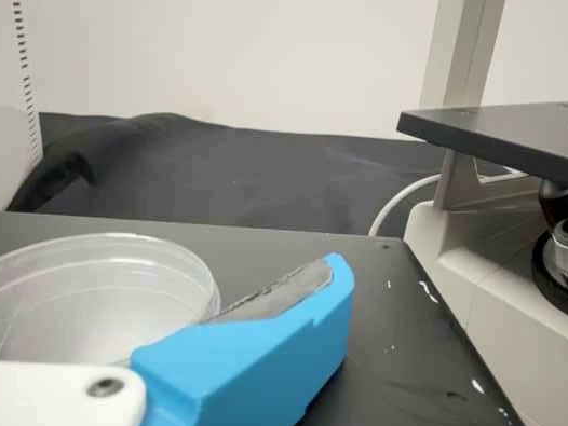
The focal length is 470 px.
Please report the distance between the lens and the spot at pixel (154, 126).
87.1 cm
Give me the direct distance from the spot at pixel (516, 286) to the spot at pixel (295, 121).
86.4 cm
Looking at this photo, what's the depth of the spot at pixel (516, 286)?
28.6 cm
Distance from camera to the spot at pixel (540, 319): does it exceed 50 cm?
Nope
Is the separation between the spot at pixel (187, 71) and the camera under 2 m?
Yep
